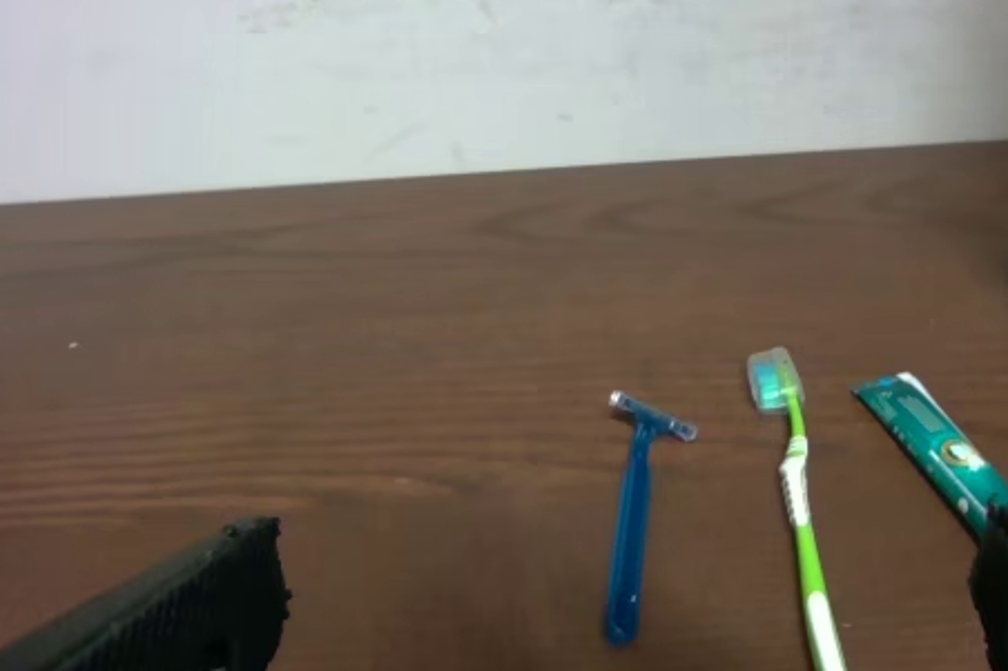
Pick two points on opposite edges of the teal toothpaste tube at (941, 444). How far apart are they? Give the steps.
Physical size ≈ 2.4 cm
Opposite edges: (918, 465), (958, 430)
Size in the image = √((958 - 918)² + (465 - 430)²) = 53 px
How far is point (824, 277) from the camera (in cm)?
46.4
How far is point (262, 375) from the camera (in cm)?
39.5
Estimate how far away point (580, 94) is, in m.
0.580
